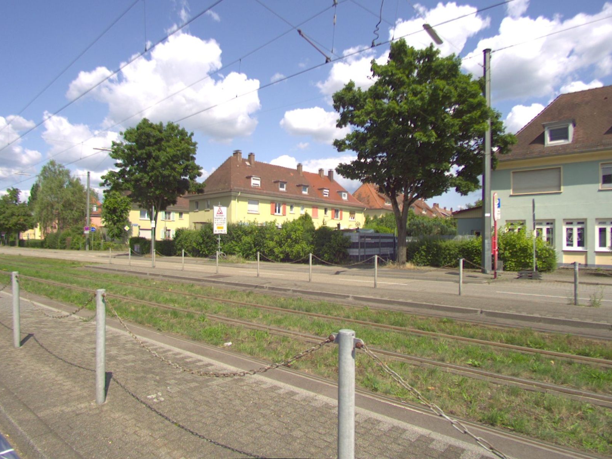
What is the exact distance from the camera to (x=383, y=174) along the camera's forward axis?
20354mm

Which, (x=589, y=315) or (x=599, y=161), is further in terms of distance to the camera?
(x=599, y=161)

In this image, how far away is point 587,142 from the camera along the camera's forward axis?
22.3 m

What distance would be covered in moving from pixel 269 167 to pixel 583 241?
3416 centimetres

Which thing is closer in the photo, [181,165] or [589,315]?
[589,315]

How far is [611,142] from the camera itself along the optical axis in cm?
2122

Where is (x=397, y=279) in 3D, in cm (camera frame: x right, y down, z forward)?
(419, 225, 1795)

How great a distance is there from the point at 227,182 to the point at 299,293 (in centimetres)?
3174

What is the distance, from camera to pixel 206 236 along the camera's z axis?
32.3 m

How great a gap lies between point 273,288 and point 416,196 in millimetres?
11481

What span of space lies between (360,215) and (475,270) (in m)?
35.9

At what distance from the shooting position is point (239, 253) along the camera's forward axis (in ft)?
97.1

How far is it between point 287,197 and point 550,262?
96.6 feet

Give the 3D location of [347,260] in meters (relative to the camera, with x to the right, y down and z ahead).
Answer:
(2.61, 1.92, 24.56)

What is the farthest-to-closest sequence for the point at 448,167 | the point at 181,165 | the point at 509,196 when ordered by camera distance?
1. the point at 181,165
2. the point at 509,196
3. the point at 448,167

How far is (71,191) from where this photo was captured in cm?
6739

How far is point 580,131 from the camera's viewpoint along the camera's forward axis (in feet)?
76.2

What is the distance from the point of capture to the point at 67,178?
66.8 metres

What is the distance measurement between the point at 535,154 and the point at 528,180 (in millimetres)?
1508

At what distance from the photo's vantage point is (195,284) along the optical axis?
13.8 meters

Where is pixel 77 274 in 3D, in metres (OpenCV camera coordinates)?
(-11.49, 2.17, 18.39)

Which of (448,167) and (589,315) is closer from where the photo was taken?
(589,315)

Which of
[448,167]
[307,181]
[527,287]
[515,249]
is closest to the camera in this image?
[527,287]
